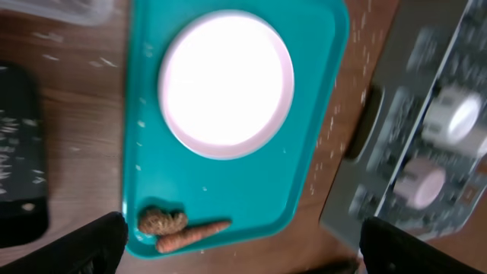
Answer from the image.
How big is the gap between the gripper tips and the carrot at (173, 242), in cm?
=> 30.7 centimeters
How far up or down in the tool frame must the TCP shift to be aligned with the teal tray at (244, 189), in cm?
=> 19.1 centimeters down
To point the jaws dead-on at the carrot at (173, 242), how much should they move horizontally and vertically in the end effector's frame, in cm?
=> 10.4 centimeters left; 22.3 centimeters down
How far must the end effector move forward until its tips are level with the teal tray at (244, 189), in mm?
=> 266 millimeters
